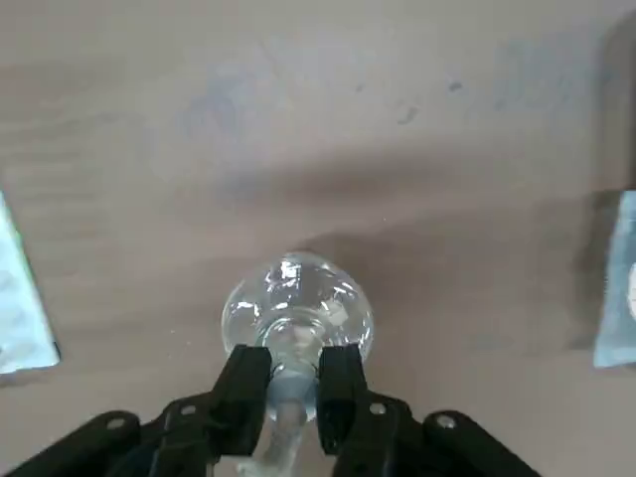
Operator: Tell me which of the spot at pixel x=37, y=320 and the spot at pixel x=73, y=35 is more distant from the lens.
Robot: the spot at pixel x=37, y=320
Operator: Depth to the spot at pixel x=0, y=305, please.
Robot: about 29.2 cm
Operator: please estimate depth for the spot at pixel x=415, y=249
Robot: about 28.0 cm
Operator: How far from the camera would you say the spot at pixel x=243, y=163 is?
Robot: about 26.5 cm
